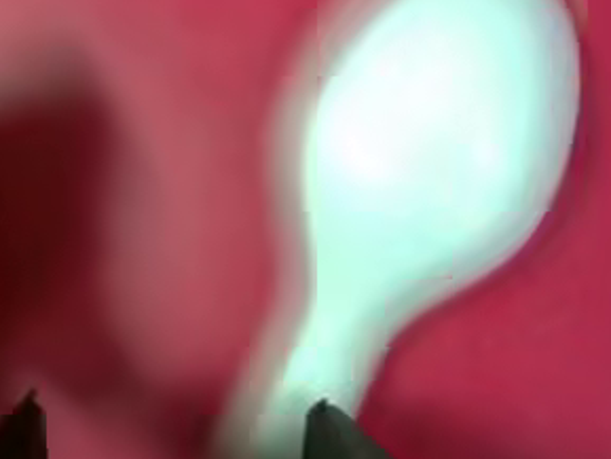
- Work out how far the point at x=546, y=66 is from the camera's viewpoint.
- The camera is 10.2 cm from the point at x=546, y=66.
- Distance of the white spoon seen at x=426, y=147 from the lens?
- Close to 10.5 cm.
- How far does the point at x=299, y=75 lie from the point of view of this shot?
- Its depth is about 11.1 cm.
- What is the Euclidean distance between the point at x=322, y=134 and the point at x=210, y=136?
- ~1.9 cm
